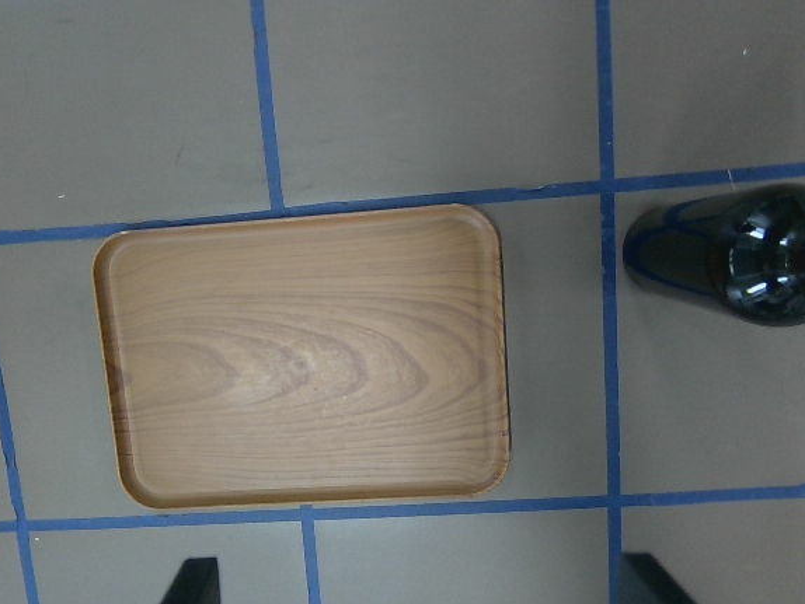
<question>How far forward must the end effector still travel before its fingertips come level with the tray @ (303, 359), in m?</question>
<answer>Along where the gripper points, the separation between its tips and the tray @ (303, 359) is 0.35 metres.</answer>
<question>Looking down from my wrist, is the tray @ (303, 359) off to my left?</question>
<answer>Yes</answer>
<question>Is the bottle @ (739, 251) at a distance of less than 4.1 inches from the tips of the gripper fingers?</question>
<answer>No</answer>
